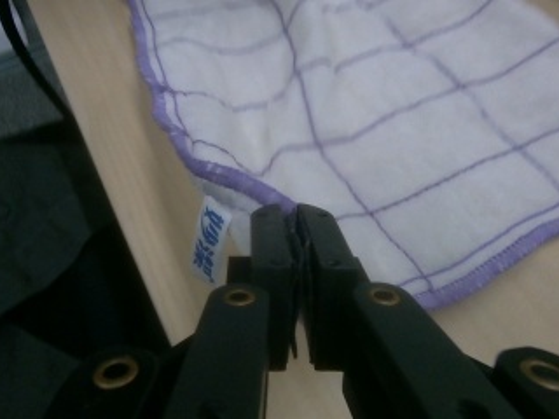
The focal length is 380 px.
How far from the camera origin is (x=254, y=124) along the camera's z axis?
188mm

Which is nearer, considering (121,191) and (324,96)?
(121,191)

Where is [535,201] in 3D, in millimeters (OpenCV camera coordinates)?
(120, -4, 186)

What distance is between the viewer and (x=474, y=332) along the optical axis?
15.4cm

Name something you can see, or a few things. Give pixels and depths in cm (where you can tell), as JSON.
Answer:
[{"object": "cloth", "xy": [407, 112], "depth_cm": 21.0}, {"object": "small blue-printed label", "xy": [207, 240]}]

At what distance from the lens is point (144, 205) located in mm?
175

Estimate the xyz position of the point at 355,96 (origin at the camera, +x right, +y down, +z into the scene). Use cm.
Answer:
(4.1, -6.2, 21.0)

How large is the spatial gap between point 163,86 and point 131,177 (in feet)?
0.152

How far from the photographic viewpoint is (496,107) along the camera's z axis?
0.216 metres

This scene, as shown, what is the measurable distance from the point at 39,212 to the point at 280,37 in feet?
0.614

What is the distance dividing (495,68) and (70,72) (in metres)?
0.250

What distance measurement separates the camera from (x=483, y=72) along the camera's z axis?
0.230m

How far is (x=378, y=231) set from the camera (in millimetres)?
172

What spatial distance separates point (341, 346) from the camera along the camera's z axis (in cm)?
7.3

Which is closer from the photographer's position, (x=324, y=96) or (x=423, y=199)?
(x=423, y=199)

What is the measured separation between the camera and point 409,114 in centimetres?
21.0

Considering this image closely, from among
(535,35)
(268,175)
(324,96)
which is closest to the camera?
(268,175)

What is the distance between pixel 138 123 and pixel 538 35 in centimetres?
25.1
